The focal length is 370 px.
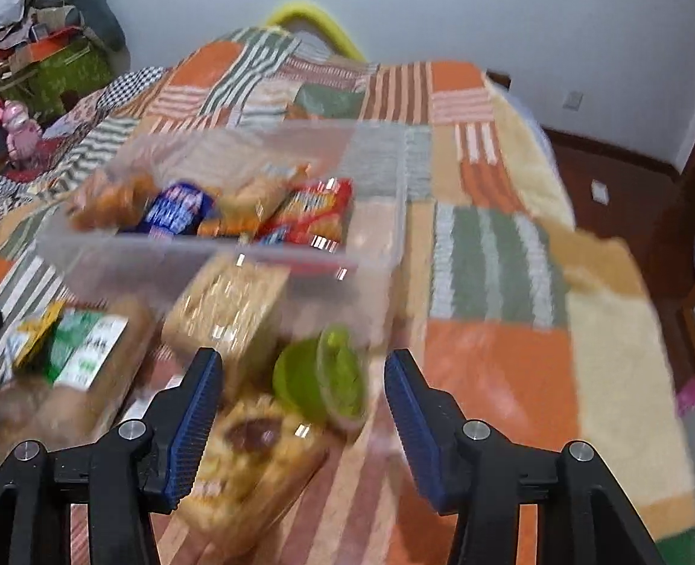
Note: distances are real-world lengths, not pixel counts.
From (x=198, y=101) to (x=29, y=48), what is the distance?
1.157 meters

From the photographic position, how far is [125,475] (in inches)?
2.19

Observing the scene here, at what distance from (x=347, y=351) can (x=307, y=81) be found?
0.564 meters

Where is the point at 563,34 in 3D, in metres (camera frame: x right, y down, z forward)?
(0.976, -1.034, 1.140)

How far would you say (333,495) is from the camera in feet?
0.521

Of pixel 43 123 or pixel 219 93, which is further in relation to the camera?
pixel 43 123

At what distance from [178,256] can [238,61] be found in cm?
67.3

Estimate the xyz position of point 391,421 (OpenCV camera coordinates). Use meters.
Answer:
(0.025, 0.075, 0.192)

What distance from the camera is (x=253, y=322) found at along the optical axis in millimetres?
155

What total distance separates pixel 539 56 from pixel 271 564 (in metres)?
1.808

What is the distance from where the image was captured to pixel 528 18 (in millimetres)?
1128

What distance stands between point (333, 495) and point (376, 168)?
0.806 feet

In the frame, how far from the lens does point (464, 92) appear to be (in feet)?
1.851

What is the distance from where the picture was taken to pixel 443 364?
21.1cm

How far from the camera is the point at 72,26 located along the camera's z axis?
100.3 centimetres

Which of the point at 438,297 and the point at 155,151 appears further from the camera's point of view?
the point at 155,151

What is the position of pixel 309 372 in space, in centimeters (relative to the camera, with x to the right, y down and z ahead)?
(-1.7, 4.3, 17.3)

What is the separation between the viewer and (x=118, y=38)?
1211 mm

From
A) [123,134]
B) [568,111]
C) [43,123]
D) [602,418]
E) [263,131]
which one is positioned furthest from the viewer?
[568,111]

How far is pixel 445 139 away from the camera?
1.633ft

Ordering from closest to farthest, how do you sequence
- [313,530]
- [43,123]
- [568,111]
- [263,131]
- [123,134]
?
[313,530]
[263,131]
[123,134]
[43,123]
[568,111]

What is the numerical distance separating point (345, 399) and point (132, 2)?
188.6cm

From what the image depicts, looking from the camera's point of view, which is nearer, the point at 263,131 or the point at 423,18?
the point at 263,131
